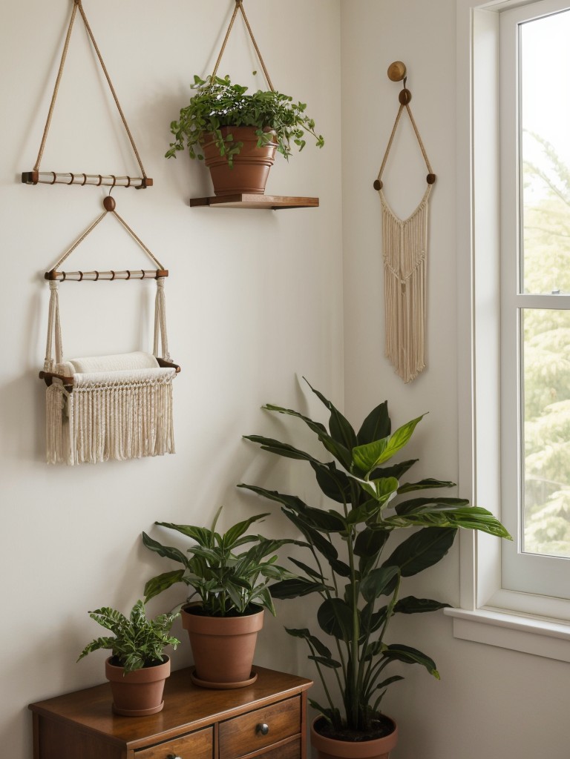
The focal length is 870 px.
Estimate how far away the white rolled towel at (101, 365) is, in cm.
198.9
